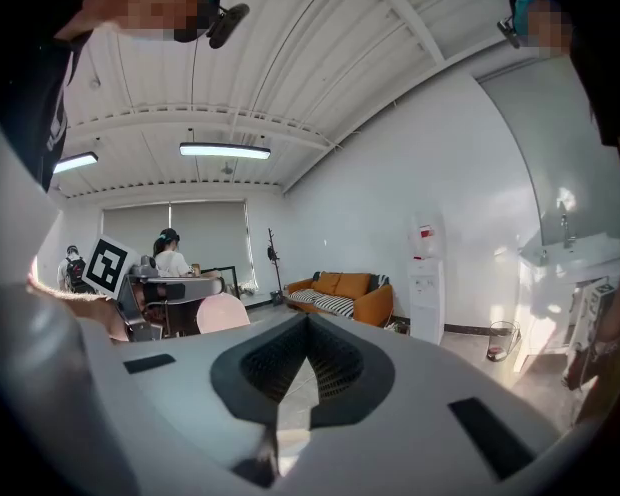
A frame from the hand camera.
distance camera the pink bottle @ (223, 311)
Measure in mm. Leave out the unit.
177
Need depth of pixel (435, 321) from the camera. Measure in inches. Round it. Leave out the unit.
42
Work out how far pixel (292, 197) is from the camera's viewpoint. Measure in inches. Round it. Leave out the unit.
138
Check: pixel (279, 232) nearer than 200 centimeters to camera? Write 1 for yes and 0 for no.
0
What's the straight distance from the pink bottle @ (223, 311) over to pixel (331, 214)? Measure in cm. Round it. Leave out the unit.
249
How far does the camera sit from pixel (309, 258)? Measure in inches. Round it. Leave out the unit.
127
